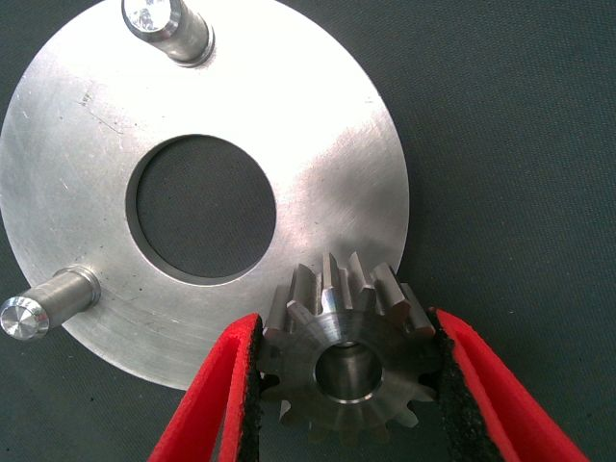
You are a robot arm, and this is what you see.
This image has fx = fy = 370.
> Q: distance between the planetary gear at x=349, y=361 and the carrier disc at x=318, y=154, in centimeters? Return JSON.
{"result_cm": 6.2}
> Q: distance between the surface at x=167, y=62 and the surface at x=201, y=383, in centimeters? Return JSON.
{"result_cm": 9.2}
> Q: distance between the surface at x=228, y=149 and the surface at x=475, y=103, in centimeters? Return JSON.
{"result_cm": 8.1}
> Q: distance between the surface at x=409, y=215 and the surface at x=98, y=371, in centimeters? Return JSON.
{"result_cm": 13.1}
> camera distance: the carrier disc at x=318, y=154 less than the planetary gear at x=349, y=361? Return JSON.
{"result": false}
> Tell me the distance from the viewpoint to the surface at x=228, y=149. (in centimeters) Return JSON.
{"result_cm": 12.1}
